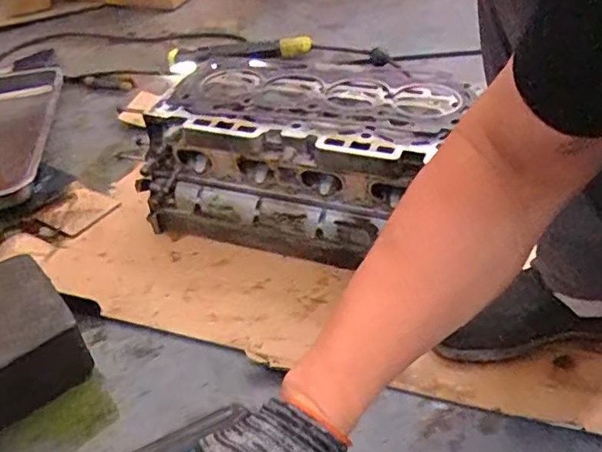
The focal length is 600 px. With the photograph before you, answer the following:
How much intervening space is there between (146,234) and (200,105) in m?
0.216

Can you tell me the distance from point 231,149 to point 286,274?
0.184 m

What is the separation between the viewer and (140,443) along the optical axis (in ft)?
2.160

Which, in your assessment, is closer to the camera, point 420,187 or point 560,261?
point 420,187

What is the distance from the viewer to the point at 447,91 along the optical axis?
0.809 meters

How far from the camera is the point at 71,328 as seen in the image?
664mm

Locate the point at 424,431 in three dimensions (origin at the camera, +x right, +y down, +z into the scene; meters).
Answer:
(0.130, 0.216, 0.631)

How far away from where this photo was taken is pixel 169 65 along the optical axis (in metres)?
1.365

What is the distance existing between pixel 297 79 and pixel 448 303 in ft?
1.856

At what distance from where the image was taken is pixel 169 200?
0.883 meters

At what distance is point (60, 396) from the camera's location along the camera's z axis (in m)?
0.697

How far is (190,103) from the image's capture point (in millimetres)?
847

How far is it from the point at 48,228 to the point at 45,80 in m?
0.525

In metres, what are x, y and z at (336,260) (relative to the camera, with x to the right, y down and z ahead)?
(0.048, 0.047, 0.815)

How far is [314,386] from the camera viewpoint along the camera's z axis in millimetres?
399

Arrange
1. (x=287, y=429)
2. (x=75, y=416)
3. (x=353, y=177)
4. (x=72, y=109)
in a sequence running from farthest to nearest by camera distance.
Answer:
(x=72, y=109) → (x=353, y=177) → (x=75, y=416) → (x=287, y=429)

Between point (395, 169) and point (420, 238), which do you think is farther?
point (395, 169)

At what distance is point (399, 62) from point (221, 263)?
706 millimetres

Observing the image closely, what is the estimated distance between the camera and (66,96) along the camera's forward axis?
1.220 m

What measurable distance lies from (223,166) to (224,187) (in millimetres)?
42

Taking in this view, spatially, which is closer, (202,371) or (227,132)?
(202,371)

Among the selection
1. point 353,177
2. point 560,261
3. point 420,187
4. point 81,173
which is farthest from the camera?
point 81,173

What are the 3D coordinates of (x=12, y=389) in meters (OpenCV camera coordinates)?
(-0.313, 0.177, 0.652)
